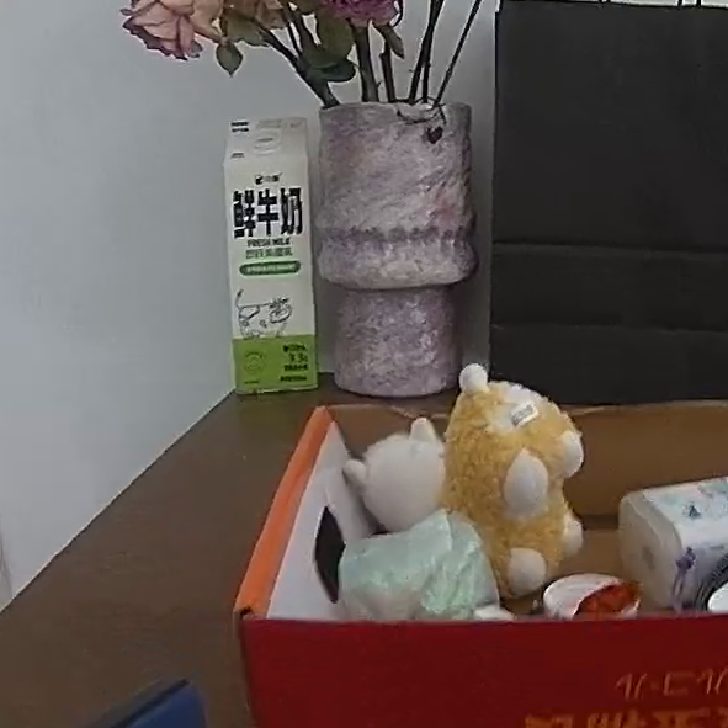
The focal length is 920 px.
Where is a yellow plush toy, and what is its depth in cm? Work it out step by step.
Position in the image: (508, 442)
Edges: (514, 384), (514, 595)
Span in pixels = 595 − 384 = 211 px
Physical span ≈ 9.5 cm
Depth = focal length × physical span / span in pixels = 920 × 9.5 / 211 = 41.4 cm
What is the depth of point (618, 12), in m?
0.67
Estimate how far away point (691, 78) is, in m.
0.67
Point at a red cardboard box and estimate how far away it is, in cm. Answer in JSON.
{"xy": [536, 699], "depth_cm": 28.7}
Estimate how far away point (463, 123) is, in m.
0.71
